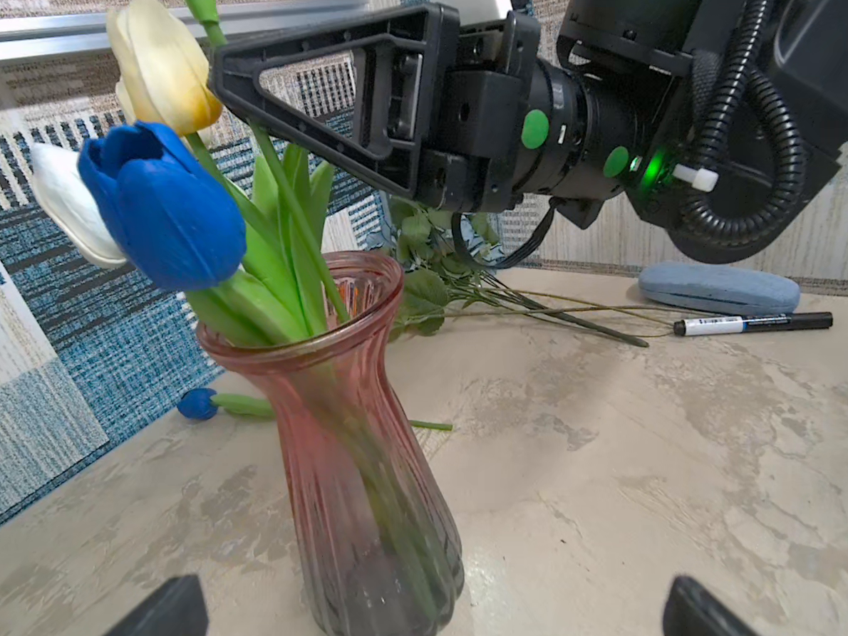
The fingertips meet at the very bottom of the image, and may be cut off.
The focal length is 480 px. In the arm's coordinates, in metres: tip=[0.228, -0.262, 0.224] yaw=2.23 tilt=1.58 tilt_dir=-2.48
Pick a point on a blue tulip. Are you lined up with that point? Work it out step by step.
Blue tulip: at (172, 216)
Going straight down, the gripper lands: below the picture
Error right in the picture ≈ -0.057 m
Error up in the picture ≈ 0.071 m
Picture right, in the arm's axes = (cos(yaw), sin(yaw)) = (cos(2.23), sin(2.23)) = (-0.612, 0.790)
Picture up, in the arm's axes = (-sin(yaw), cos(yaw)) = (-0.790, -0.612)
Move = error right * picture right + error up * picture up = -0.057 * (-0.612, 0.790) + 0.071 * (-0.790, -0.612) = (-0.021, -0.088) m
New position = tip + move = (0.228, -0.262) + (-0.021, -0.088) = (0.207, -0.350) m
Distance to move = sqrt((-0.021)^2 + (-0.088)^2) = 0.090 m
Lined up (within 0.02 m)? 0.090 >= 0.02, so no
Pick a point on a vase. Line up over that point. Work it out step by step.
Vase: at (377, 534)
Going straight down, the gripper lands: below the picture
Error right in the picture ≈ -0.048 m
Error up in the picture ≈ 0.124 m
Picture right, in the arm's axes = (cos(yaw), sin(yaw)) = (cos(2.23), sin(2.23)) = (-0.612, 0.790)
Picture up, in the arm's axes = (-sin(yaw), cos(yaw)) = (-0.790, -0.612)
Move = error right * picture right + error up * picture up = -0.048 * (-0.612, 0.790) + 0.124 * (-0.790, -0.612) = (-0.069, -0.114) m
New position = tip + move = (0.228, -0.262) + (-0.069, -0.114) = (0.159, -0.376) m
Distance to move = sqrt((-0.069)^2 + (-0.114)^2) = 0.133 m
Lined up before moving (within 0.02 m)? 0.133 >= 0.02, so no
